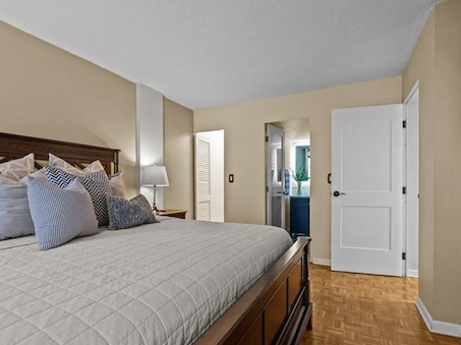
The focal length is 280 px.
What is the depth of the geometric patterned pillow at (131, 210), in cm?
201.0
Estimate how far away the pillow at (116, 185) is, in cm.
233.0
